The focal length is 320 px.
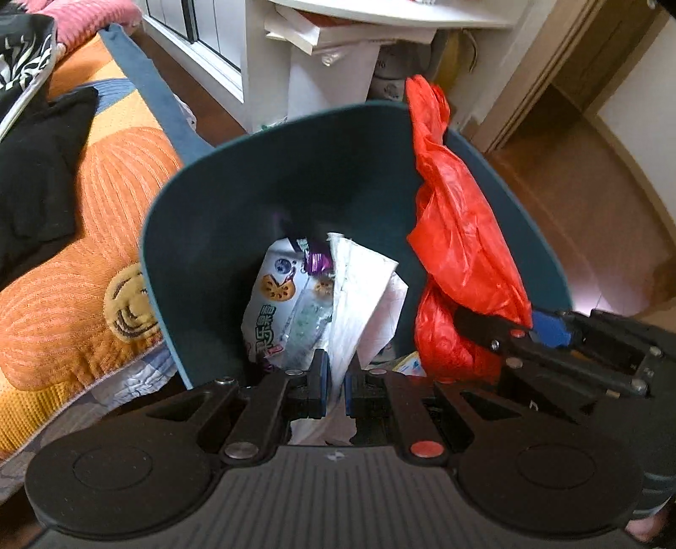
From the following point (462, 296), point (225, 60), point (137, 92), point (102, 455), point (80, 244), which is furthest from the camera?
point (225, 60)

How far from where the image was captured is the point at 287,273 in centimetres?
30.3

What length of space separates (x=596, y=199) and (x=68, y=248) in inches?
58.55

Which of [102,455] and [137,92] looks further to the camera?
[137,92]

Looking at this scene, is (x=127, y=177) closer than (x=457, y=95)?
Yes

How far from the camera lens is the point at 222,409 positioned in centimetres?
7.4

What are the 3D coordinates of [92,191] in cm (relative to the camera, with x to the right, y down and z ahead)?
(-21.4, -7.8, 20.8)

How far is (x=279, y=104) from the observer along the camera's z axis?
68.5cm

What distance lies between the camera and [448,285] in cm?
14.1

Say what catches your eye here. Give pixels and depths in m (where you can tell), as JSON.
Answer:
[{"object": "orange cover", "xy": [85, 237], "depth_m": 0.199}, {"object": "white crumpled paper", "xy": [359, 304]}, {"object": "dark teal trash bin", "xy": [203, 220], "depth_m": 0.200}]

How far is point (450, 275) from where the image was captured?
14.0 centimetres

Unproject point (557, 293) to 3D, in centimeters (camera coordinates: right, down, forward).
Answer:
(15.1, 0.9, 17.8)

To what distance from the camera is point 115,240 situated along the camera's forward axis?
209 millimetres

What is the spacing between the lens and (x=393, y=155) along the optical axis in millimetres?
252

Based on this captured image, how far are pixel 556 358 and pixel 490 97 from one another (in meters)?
0.890

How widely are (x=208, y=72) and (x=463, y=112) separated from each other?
2.535ft

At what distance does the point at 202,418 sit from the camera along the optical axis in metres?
0.067

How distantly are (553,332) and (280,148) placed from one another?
0.673 feet
